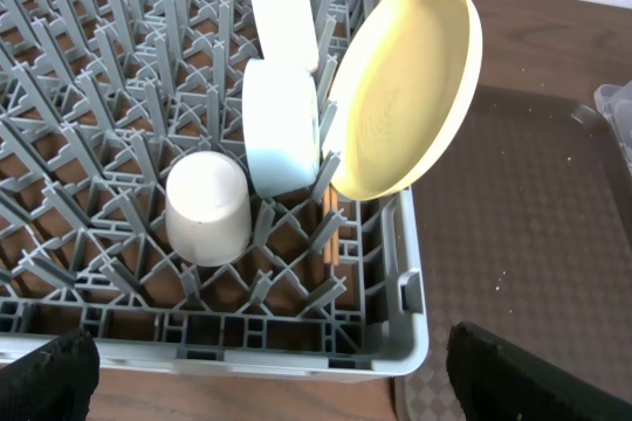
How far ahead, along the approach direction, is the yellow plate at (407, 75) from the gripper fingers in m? Around 0.263 m forward.
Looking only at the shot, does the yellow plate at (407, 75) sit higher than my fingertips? Yes.
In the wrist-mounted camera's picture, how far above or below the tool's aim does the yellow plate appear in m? The yellow plate is 0.035 m up.
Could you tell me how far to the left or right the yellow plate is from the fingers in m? 0.116 m right, roughly.
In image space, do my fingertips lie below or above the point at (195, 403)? In the photo, the fingertips are above the point at (195, 403).
